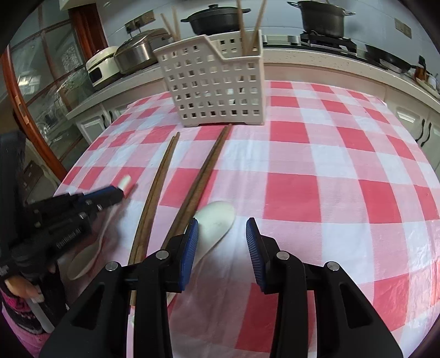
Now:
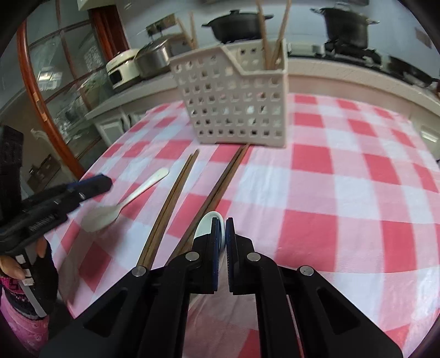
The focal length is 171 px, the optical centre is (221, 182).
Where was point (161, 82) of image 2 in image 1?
[142, 76]
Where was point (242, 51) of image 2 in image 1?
[221, 42]
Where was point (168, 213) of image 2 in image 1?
[159, 186]
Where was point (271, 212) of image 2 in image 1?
[255, 175]
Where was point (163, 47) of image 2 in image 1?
[142, 42]
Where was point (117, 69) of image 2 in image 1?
[97, 67]
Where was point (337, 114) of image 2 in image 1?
[311, 96]
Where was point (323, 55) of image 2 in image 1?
[298, 44]
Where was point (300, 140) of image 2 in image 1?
[276, 118]
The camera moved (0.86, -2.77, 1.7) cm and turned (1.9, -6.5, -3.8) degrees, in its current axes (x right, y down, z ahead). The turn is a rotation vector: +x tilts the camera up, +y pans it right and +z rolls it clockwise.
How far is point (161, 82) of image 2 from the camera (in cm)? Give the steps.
Match in image 1: (142, 76)
Lens distortion: too large to triangulate
Depth by eye ≈ 47.5 cm
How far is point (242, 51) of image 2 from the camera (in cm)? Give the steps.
Match in image 1: (221, 42)
Lens distortion: too large to triangulate
Depth by eye ≈ 20.2 cm
